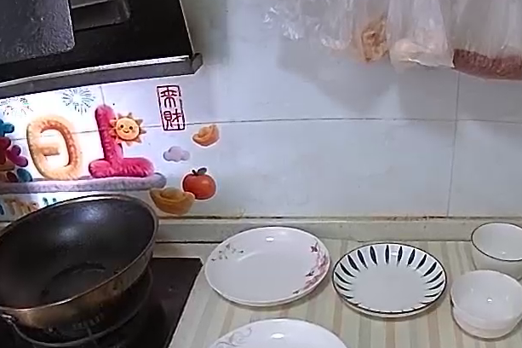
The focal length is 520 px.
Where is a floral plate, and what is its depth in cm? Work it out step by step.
Pixel: (266, 265)
Edge pixels: (204, 271), (330, 263)
Span in the image = sqrt((330 - 204)^2 + (271 - 263)^2) = 126 px
True span: about 21.4 cm
Distance = focal length * true span / span in the image = 520 * 21.4 / 126 = 88.3 cm
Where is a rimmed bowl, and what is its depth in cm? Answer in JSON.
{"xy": [503, 247], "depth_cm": 85.1}
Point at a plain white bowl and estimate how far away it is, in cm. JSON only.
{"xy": [487, 303], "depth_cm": 74.3}
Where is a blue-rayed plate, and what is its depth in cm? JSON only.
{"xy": [390, 277], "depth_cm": 85.1}
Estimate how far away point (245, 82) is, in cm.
79.9
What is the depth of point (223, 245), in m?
0.901
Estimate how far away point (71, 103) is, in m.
0.832
